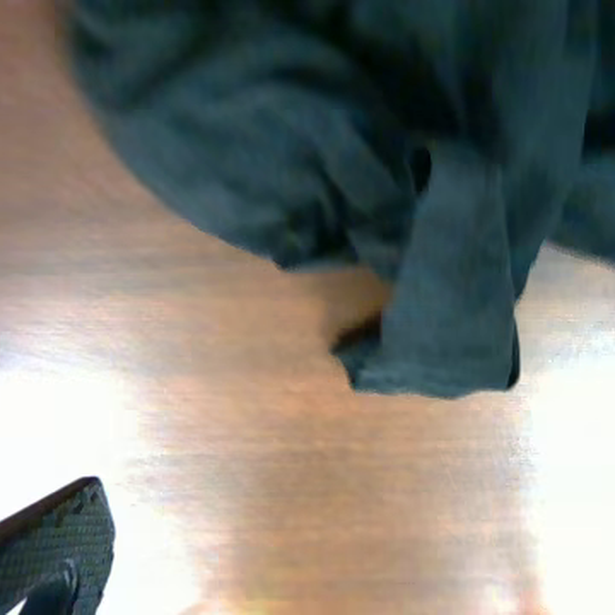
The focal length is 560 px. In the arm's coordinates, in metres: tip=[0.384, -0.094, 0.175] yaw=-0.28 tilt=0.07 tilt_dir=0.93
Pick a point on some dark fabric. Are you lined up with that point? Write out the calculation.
Dark fabric: pixel (351, 128)
Going straight down, the gripper lands at: (374, 247)
Error right in the image: about -0.010 m
Error up in the image: about 0.048 m
Image right, in the arm's axes = (cos(yaw), sin(yaw)) = (cos(-0.28), sin(-0.28)) = (0.961, -0.276)
Image up, in the arm's axes = (-sin(yaw), cos(yaw)) = (0.276, 0.961)
Move = error right * image right + error up * image up = -0.010 * (0.961, -0.276) + 0.048 * (0.276, 0.961) = (0.004, 0.049) m
Target = tip + move = (0.384, -0.094) + (0.004, 0.049) = (0.388, -0.045) m
Length of the move = sqrt(0.004^2 + 0.049^2) = 0.049 m
Lined up (within 0.02 m)? 0.049 >= 0.02, so no
